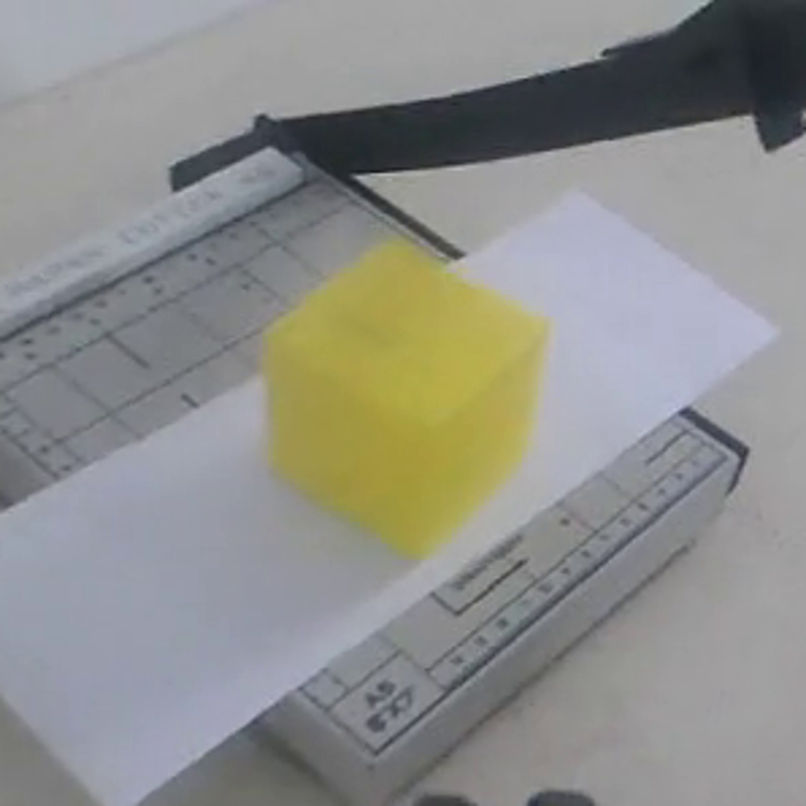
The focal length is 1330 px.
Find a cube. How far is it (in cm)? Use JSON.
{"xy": [407, 390], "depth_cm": 37.6}
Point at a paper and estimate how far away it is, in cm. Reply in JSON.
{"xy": [93, 634], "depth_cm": 38.6}
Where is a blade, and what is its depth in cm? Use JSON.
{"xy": [739, 63], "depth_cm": 38.7}
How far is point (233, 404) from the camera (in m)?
0.447
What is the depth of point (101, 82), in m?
0.612
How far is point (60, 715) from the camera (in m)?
0.370
